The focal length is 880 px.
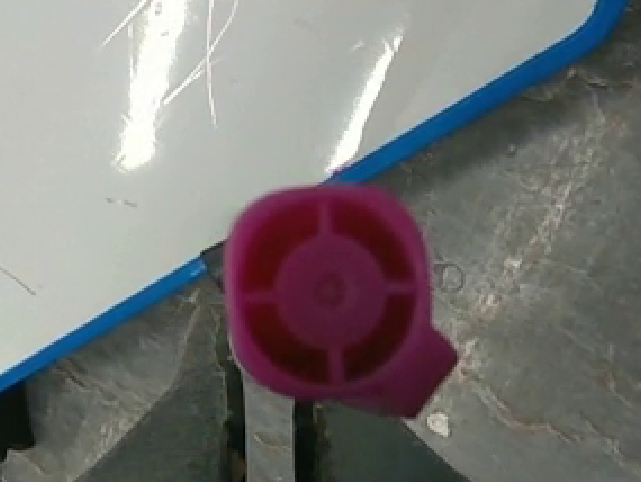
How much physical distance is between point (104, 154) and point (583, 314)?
0.463ft

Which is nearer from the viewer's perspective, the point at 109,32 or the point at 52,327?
the point at 109,32

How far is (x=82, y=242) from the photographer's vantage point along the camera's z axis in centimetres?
27.7

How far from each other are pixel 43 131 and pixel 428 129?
115 mm

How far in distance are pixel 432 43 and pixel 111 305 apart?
0.14 metres

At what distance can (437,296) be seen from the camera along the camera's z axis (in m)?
0.25

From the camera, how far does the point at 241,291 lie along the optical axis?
7.7 cm

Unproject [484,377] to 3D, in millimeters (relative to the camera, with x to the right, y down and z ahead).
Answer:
(44, 37, 241)

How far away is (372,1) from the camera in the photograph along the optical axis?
213 millimetres

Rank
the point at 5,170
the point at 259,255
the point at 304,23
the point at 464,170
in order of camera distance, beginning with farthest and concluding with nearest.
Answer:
1. the point at 5,170
2. the point at 464,170
3. the point at 304,23
4. the point at 259,255

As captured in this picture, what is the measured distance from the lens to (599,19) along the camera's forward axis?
0.20 meters

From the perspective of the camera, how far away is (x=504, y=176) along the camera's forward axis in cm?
24.0

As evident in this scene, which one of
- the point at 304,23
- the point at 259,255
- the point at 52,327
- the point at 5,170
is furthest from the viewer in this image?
the point at 52,327

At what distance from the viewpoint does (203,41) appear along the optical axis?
0.23 m

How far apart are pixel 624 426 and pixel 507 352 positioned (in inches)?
1.36

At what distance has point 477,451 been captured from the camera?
0.24 m

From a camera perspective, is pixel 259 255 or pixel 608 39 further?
pixel 608 39

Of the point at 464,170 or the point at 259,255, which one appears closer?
the point at 259,255

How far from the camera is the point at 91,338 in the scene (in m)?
0.30

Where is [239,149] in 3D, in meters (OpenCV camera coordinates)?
(-0.023, -0.025, 0.244)

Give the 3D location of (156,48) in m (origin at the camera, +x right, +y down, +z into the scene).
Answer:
(-0.044, -0.052, 0.235)

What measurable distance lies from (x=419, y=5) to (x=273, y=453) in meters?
0.15
